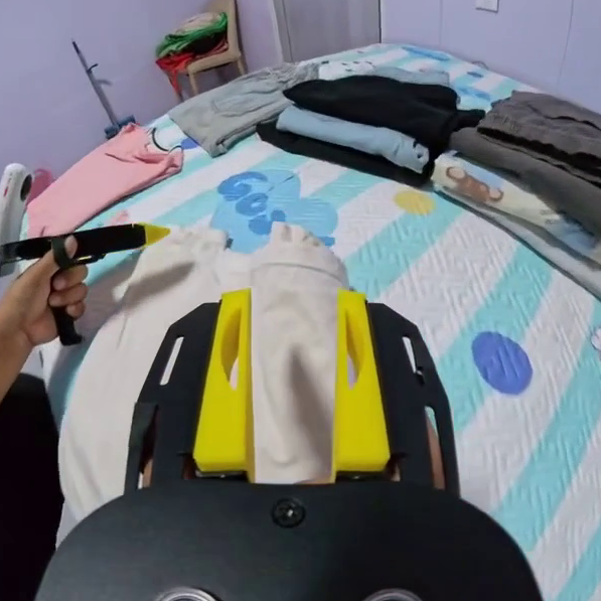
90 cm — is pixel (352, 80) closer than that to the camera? Yes
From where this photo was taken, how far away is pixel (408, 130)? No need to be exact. About 32 cm from the camera.
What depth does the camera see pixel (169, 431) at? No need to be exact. I'd say 6 cm.
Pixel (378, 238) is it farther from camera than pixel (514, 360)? Yes
